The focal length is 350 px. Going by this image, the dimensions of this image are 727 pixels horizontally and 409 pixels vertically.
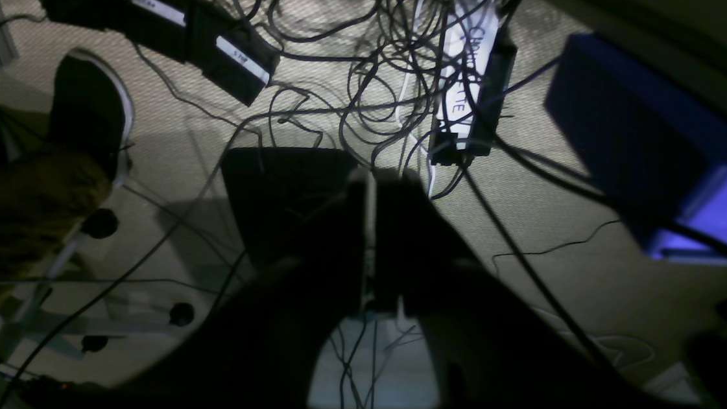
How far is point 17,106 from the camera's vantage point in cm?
62.7

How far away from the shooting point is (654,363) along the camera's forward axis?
1015 millimetres

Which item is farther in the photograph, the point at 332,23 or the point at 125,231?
the point at 125,231

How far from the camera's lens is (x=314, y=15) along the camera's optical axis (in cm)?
49.1

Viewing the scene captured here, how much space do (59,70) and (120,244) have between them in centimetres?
39.3

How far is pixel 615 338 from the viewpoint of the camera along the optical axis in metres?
0.949

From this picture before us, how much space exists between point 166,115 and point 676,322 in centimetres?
129.6

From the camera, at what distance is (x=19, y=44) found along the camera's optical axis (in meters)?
0.558

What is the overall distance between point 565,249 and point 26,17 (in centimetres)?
104.0

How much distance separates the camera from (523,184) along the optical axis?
684mm

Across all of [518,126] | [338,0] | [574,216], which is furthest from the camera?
[574,216]

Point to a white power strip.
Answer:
(474, 79)

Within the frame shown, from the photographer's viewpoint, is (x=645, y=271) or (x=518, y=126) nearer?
(x=518, y=126)

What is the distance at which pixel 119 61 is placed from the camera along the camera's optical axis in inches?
22.06

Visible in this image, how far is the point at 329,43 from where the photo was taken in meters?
0.512

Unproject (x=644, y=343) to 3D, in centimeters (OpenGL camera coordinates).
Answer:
(81.0, -40.0, -95.1)

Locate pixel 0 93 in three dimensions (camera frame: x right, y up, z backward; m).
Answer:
(-0.600, 0.184, -0.614)
